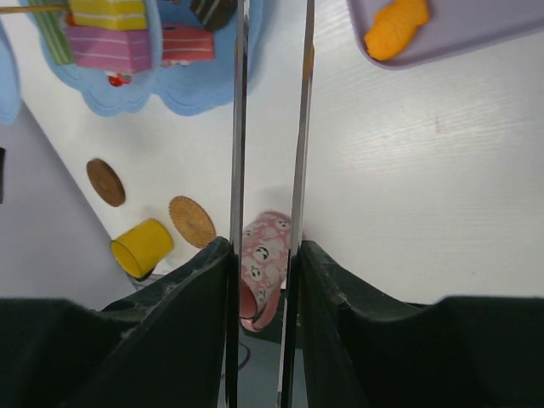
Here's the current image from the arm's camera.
- Judging by the image, how wide do you think the pink cake seen at (99,48) is, in meters?
- 0.033 meters
- What distance is the pink cake seen at (99,48) from the camera at, in meters?
- 0.275 meters
- How much distance separates the camera from the ridged brown coaster seen at (106,183), in meters?
- 0.684 meters
